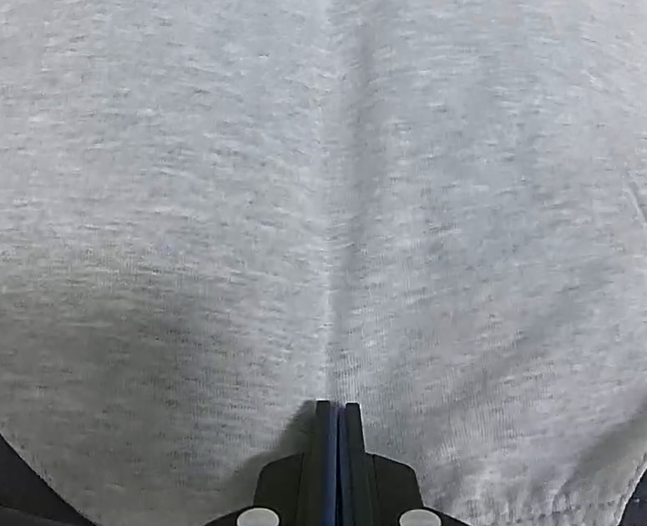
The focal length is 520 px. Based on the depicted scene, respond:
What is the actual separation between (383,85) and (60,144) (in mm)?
96

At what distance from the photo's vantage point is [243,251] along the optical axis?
126 mm

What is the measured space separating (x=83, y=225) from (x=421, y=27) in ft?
0.398

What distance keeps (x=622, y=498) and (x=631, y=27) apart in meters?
0.189

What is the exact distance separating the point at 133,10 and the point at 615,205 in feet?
0.551

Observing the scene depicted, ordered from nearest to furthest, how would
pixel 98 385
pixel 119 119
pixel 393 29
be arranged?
pixel 98 385
pixel 119 119
pixel 393 29

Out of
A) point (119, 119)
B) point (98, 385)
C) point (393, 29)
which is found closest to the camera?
point (98, 385)

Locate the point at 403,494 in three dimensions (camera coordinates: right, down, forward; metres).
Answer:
(0.015, 0.042, 0.087)

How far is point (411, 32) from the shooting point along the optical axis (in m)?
0.156

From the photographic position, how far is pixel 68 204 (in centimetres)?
12.4

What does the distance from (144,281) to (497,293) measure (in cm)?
9.1

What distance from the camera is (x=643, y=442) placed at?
119 millimetres

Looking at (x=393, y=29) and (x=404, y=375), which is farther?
(x=393, y=29)

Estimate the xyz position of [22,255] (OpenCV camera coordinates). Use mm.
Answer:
(-79, -3, 118)

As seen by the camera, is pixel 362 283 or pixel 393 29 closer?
pixel 362 283

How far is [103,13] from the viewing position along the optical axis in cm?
14.5

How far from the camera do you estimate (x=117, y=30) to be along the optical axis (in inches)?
5.64

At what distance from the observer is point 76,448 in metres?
0.108

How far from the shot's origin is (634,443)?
119mm

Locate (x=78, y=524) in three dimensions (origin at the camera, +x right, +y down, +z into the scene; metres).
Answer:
(-0.060, 0.062, 0.103)

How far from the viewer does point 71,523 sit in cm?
10.2

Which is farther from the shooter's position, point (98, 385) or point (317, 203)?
point (317, 203)
